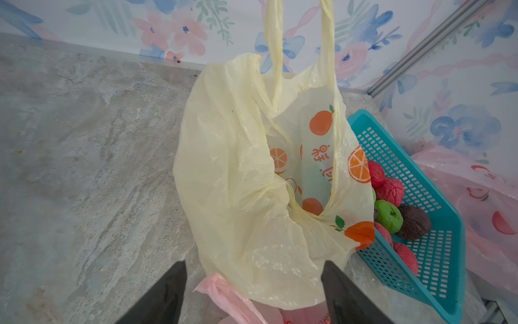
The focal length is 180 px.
From the wrist camera, does the green apple near (389,218) show up left or right of the gripper?
Answer: right
What's the approach distance from the fingertips to the green apple near (389,218), in centimeters?
Answer: 23.6
